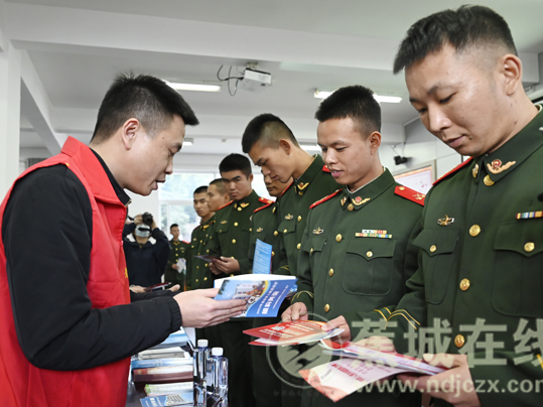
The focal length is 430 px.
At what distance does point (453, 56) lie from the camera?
105cm

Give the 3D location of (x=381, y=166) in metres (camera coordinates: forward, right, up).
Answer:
(1.96, 0.50, 0.17)

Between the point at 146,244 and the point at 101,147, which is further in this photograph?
the point at 146,244

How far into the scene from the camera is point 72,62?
5523 mm

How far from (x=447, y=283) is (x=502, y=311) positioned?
0.17m

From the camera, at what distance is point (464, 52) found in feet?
3.43

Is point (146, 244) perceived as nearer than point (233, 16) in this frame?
No

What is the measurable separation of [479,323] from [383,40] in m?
4.67

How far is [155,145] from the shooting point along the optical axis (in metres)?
1.38

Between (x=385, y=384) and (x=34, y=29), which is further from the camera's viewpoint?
(x=34, y=29)

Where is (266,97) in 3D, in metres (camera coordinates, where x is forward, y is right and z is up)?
(7.17, -0.09, 1.78)

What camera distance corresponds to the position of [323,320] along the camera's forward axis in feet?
5.60

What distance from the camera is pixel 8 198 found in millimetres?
1027

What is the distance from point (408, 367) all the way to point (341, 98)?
141 cm

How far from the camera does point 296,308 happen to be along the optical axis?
5.72 feet

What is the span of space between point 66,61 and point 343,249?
5.14 m

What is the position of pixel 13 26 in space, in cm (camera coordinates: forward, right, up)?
(391, -238, 163)

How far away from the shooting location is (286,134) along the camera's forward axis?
2.91 metres

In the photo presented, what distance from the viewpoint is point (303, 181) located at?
2.67 meters

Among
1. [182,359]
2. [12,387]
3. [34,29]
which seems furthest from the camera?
[34,29]

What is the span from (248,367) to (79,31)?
11.5ft

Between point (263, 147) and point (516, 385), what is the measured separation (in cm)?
222

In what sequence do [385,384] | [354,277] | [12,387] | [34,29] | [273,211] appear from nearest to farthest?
1. [12,387]
2. [385,384]
3. [354,277]
4. [273,211]
5. [34,29]
